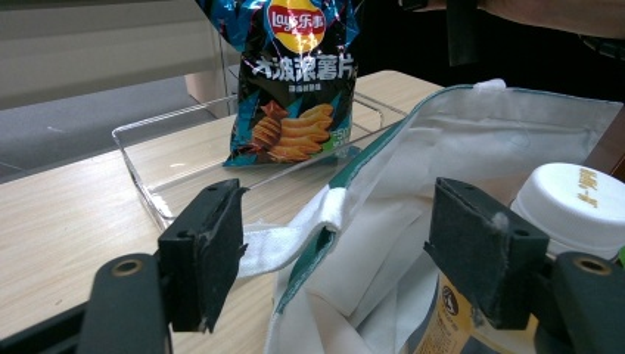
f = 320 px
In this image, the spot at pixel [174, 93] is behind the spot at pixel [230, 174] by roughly 173 cm.
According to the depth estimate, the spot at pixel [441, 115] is 23 cm from the camera.
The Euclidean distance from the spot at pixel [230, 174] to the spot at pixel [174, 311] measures 31 cm.
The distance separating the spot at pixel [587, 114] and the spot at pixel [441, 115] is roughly 13 cm.
